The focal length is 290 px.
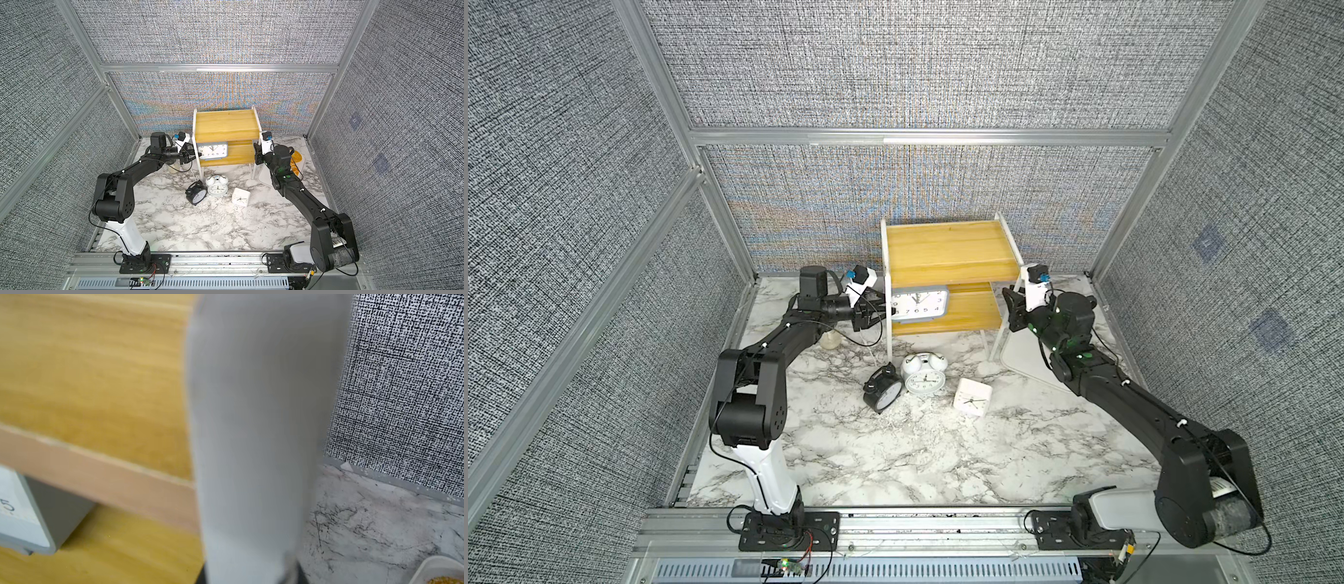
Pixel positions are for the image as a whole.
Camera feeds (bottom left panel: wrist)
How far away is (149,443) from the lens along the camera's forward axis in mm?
64

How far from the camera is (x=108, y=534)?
242mm

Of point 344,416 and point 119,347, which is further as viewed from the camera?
point 344,416

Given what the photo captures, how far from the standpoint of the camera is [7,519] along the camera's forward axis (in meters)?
0.209

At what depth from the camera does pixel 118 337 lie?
0.282ft

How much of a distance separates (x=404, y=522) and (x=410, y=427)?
13.0 cm

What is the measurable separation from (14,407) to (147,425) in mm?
33

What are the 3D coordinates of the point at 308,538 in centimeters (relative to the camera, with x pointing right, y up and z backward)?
(10.5, -12.2, -40.1)

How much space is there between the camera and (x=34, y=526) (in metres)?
0.202

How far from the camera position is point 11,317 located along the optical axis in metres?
0.095

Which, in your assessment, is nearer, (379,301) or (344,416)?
(379,301)

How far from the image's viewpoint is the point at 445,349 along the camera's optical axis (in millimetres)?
342

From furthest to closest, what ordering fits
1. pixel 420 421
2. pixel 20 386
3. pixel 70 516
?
pixel 420 421 → pixel 70 516 → pixel 20 386

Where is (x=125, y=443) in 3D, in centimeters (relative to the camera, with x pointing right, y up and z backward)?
(-2.3, 0.0, -6.4)

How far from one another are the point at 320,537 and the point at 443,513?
0.612ft

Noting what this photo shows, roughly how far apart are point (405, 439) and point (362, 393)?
0.323ft

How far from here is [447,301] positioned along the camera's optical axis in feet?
1.020
